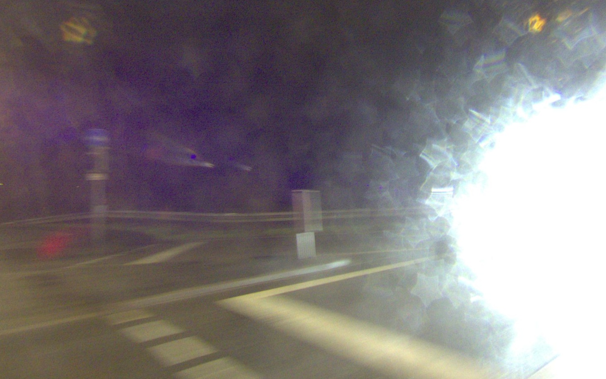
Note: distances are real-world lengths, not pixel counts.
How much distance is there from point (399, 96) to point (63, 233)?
29.2m

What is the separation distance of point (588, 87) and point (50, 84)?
3426 inches

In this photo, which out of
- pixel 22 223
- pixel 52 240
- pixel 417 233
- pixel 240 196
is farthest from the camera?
pixel 22 223

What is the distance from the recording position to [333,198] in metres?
22.0

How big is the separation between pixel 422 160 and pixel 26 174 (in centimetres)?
3200

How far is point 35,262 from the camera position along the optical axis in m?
9.64

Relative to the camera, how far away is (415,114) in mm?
36686

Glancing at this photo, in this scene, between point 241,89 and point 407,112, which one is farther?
point 407,112

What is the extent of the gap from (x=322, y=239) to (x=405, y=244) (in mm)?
2875

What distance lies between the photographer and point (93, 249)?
12148 mm

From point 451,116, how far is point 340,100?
11.3 meters

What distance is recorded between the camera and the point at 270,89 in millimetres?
18886

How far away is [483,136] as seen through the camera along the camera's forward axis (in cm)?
3119

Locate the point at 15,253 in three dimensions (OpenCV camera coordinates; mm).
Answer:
(-7975, 1705, 11990)

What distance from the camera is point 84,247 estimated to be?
13.0m

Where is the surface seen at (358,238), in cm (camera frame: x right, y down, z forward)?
(162, 135, 1186)

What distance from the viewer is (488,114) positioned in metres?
32.2

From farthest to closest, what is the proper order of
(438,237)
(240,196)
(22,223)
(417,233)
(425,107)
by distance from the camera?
(425,107) → (22,223) → (240,196) → (417,233) → (438,237)

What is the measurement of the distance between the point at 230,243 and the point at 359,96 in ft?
94.3

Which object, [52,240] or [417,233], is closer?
[417,233]

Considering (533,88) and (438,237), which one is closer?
(438,237)

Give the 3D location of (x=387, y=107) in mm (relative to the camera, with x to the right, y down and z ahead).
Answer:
(7770, -7287, 37060)

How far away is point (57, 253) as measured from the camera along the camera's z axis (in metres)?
11.2
